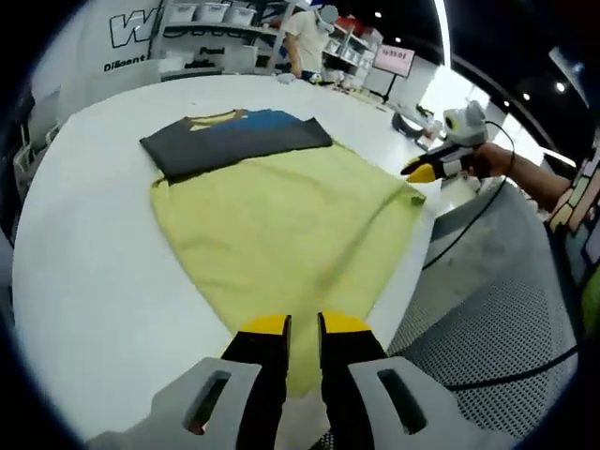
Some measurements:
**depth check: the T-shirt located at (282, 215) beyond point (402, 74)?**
No

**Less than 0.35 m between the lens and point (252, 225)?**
Yes

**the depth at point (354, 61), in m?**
3.032

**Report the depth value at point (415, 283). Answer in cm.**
19.1

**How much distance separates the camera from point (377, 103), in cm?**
142.5

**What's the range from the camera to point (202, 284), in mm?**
132

